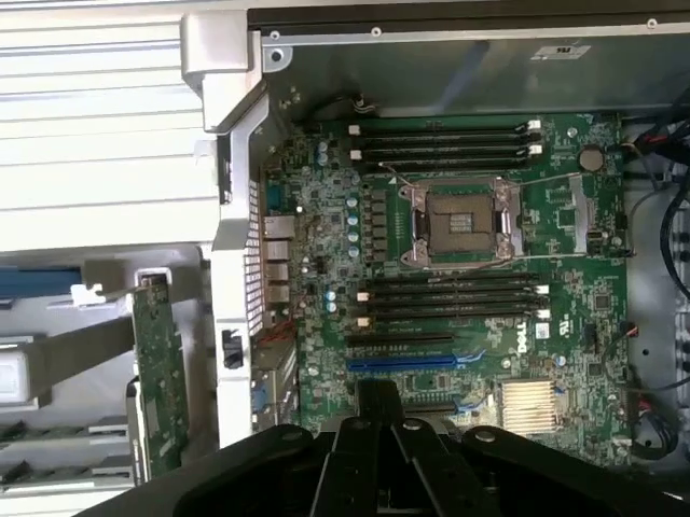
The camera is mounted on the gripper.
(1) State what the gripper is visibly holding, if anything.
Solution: Nothing visible
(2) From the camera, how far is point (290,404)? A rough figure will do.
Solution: 32 cm
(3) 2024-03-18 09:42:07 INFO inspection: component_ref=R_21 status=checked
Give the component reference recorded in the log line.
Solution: R_21
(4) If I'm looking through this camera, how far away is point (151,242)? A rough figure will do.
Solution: 38 cm
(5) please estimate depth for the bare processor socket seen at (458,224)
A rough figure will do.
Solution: 36 cm
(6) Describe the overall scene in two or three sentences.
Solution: An open computer case is seen from above, with a green circuit board, black slots, a blue slot and loose cables inside. Black gripper parts reach in from the bottom edge. To the left of the case are a pale slatted surface and another green circuit board standing on its edge.
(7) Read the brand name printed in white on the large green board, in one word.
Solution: DELL
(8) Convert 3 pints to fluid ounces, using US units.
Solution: 48 US fluid ounces
